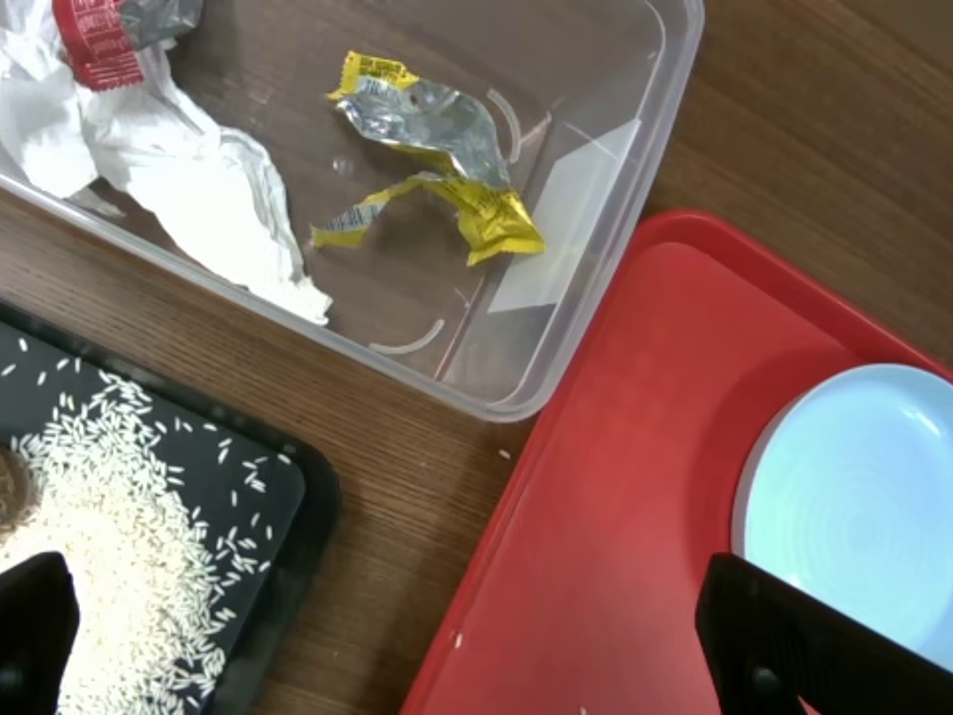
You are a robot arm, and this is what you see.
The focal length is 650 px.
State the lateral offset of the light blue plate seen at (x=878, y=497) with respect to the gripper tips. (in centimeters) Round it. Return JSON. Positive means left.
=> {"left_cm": -27}
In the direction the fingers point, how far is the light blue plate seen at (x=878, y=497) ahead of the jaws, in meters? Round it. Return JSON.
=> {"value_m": 0.22}
